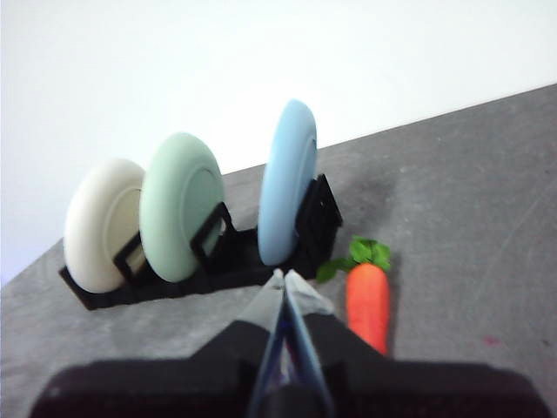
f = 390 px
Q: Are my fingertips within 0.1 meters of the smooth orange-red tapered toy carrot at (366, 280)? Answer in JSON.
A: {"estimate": false}
